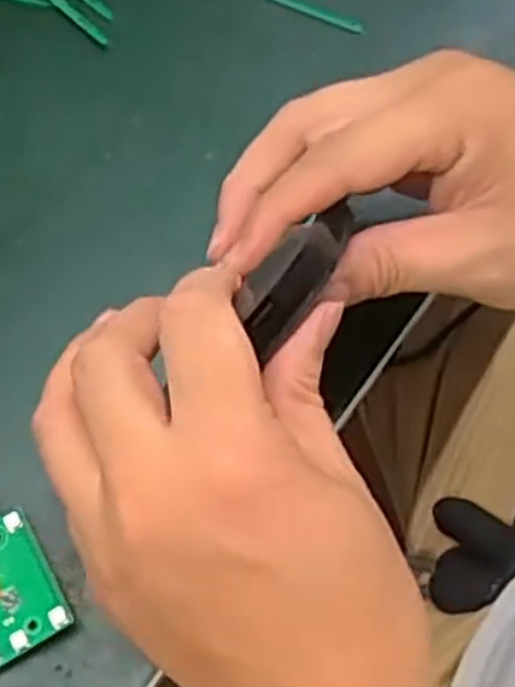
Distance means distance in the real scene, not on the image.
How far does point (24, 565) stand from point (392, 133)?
0.592 feet

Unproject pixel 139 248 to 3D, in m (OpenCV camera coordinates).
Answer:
(-0.048, -0.038, 0.360)

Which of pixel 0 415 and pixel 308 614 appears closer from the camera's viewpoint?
pixel 308 614

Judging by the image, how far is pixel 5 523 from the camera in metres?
0.299

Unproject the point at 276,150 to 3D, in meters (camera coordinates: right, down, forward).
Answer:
(0.006, -0.063, 0.301)

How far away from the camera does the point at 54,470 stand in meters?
0.254

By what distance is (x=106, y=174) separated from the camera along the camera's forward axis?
0.373 m

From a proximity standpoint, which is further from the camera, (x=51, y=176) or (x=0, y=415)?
(x=51, y=176)

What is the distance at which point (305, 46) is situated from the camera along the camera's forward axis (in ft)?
1.342

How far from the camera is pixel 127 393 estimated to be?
241 millimetres

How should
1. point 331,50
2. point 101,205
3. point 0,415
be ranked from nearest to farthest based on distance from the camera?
point 0,415, point 101,205, point 331,50

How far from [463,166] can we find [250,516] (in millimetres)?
127

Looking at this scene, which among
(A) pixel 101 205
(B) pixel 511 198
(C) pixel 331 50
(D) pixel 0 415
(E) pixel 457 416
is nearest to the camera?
(B) pixel 511 198

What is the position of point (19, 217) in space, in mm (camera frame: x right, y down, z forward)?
(-96, -51, 358)

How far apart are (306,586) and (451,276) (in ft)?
0.374

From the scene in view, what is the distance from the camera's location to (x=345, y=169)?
0.902ft

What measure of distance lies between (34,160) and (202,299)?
0.171 m

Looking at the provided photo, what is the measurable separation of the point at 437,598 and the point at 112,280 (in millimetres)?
288

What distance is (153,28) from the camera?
0.407m

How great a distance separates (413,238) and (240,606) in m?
0.128

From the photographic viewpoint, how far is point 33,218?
359mm

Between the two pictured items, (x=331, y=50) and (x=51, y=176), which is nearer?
(x=51, y=176)

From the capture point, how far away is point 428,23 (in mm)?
418
